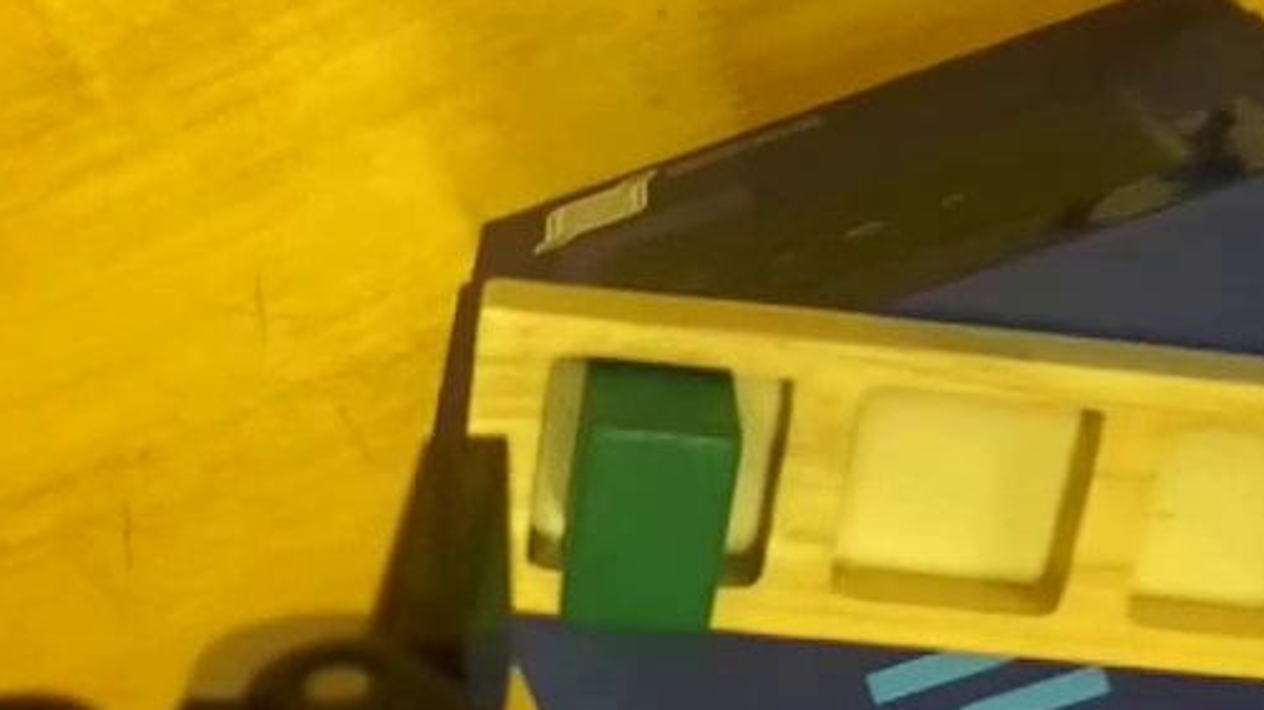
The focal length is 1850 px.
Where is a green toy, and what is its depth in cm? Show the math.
Pixel: (653, 514)
Edges: (638, 630), (665, 365)
Apparent span = sqrt((665 - 638)**2 + (630 - 365)**2) = 266 px
Real span ~ 4.2 cm
Distance = focal length * real span / apparent span = 1850 * 4.2 / 266 = 29.2 cm
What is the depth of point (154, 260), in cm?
42.5
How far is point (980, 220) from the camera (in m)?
0.32
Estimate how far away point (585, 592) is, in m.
0.29
